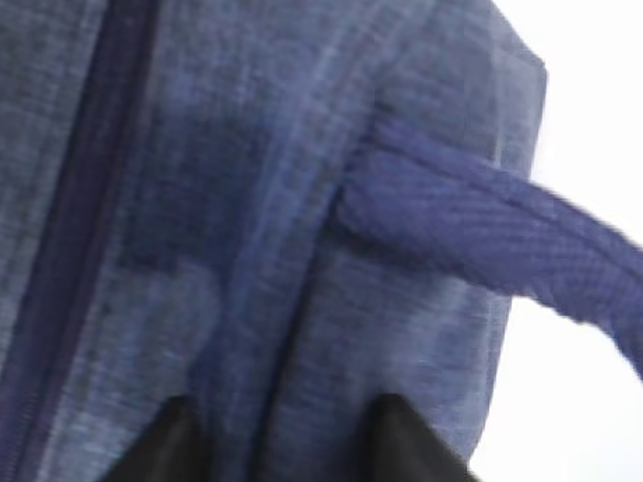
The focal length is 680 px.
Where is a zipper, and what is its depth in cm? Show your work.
Location: (59, 289)
Endpoints: (26, 285), (88, 303)
Apparent size = √((88 − 26)² + (303 − 285)²) = 65 px
True size ≈ 1.1 cm
Depth = focal length × true size / apparent size = 680 × 1.1 / 65 = 11.5 cm
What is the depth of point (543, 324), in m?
0.252
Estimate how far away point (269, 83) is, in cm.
10.9
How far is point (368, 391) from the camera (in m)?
0.114
